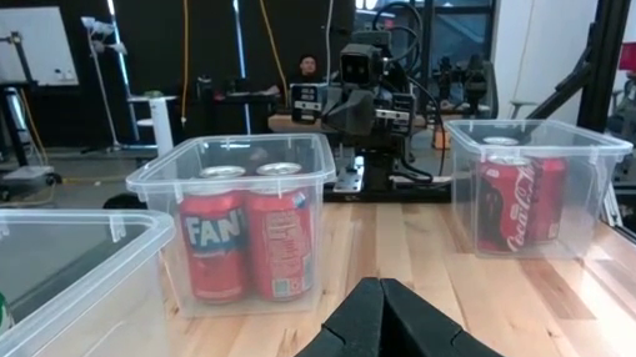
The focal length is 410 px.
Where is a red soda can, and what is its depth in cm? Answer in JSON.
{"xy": [210, 210], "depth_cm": 32.5}
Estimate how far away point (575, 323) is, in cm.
34.2
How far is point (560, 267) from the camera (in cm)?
42.4
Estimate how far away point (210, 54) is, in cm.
286.8
